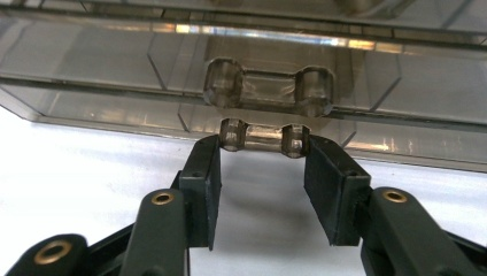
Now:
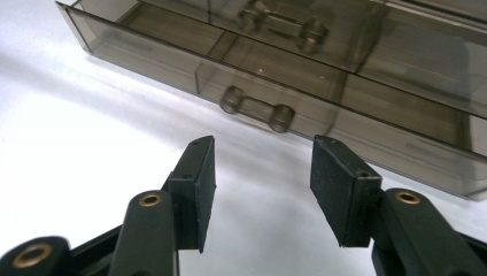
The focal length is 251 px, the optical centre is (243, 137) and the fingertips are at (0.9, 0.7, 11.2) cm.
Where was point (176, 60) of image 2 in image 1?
[148, 107]
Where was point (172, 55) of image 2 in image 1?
[142, 104]
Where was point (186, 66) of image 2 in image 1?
[164, 112]
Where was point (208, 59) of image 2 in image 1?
[187, 99]
